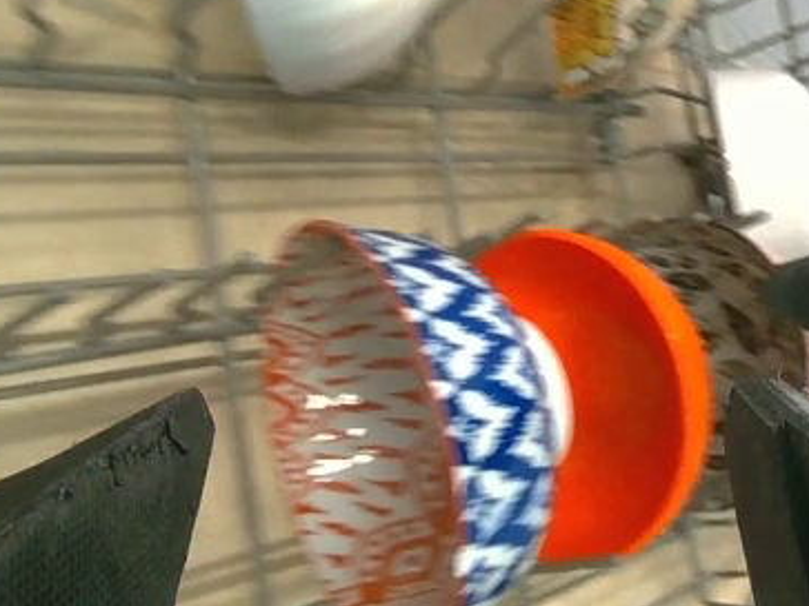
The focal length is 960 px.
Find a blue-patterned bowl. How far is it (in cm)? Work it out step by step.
Position in the image: (490, 389)
Endpoints: (433, 245), (517, 579)
Apparent size = √((517 − 433)² + (579 − 245)²) = 344 px
Physical size ≈ 8.9 cm
Depth = focal length × physical size / apparent size = 960 × 8.9 / 344 = 24.8 cm
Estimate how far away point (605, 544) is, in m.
0.31
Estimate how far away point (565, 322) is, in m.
0.33
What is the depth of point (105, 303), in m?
0.32
